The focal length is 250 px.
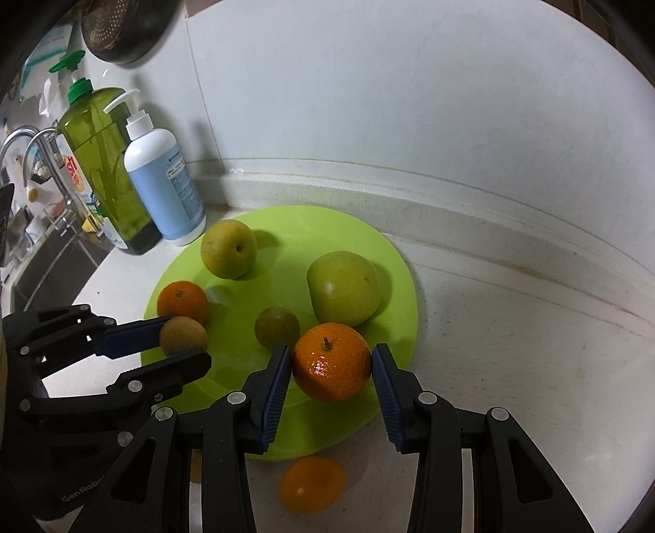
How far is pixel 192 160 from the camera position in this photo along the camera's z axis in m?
0.265

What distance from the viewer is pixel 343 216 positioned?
0.226m

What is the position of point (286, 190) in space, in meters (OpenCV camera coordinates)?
(-0.045, -0.093, 0.242)

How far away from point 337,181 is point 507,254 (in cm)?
17.7

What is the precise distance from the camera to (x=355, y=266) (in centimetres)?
15.0

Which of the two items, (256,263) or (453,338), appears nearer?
(453,338)

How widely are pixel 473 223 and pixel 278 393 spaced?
19.9cm

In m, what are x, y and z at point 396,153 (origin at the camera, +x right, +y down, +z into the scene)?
(0.055, -0.107, 0.186)

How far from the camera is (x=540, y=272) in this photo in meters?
0.187

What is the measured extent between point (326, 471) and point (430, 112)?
0.238 m

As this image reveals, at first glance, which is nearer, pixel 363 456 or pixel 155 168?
pixel 363 456

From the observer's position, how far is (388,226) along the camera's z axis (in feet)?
0.755

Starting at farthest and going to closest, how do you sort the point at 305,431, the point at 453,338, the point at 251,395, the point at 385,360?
1. the point at 453,338
2. the point at 305,431
3. the point at 385,360
4. the point at 251,395

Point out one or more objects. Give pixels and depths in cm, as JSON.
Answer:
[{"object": "mandarin", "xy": [330, 361], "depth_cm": 10.7}, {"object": "brown fruit", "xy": [182, 336], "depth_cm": 12.1}]

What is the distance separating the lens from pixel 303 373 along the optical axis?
4.31 inches

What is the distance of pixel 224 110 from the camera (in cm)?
19.8

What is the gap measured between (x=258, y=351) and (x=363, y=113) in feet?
0.651

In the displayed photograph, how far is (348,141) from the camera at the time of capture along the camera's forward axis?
193mm
